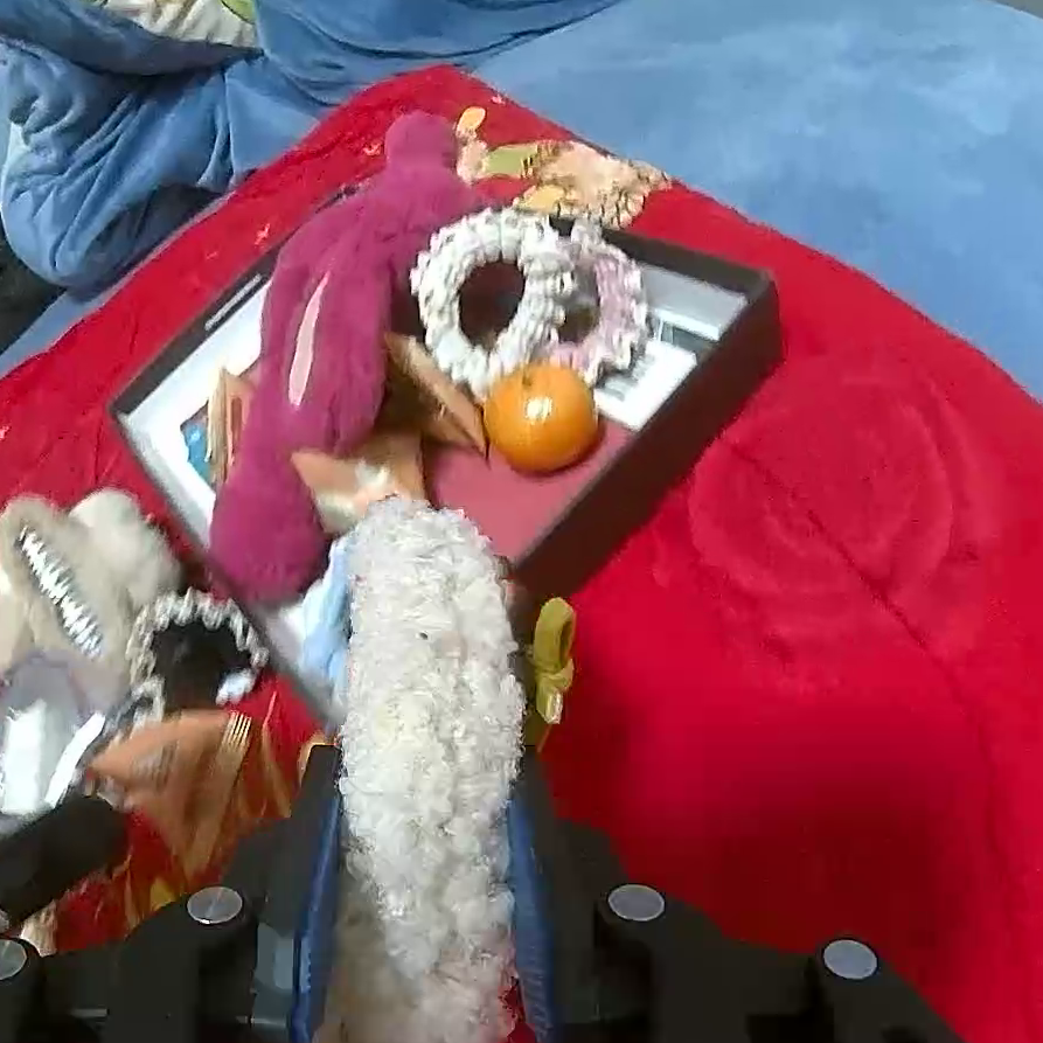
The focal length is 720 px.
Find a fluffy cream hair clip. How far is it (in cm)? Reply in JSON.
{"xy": [419, 1020], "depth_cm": 8.6}
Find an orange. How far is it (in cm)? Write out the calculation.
Location: (542, 414)
Edge pixels: (487, 432), (595, 403)
Apparent span = √((595 - 487)² + (432 - 403)²) = 112 px
True span ≈ 4.0 cm
Distance = focal length · true span / apparent span = 720 · 4.0 / 112 = 25.7 cm
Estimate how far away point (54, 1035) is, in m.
0.06
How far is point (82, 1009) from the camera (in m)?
0.06
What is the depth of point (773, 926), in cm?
15.2
